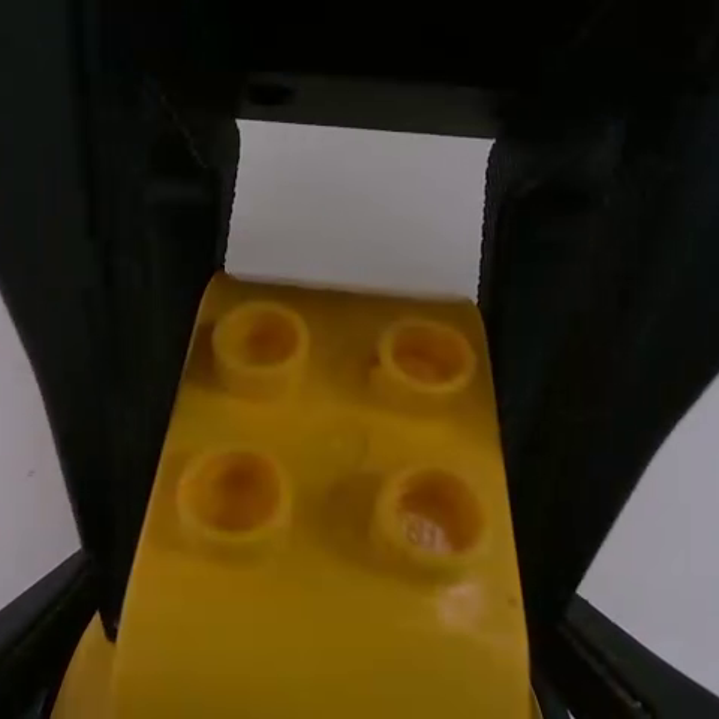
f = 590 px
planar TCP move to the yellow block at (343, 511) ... right by 0.4 cm / up by 3.7 cm
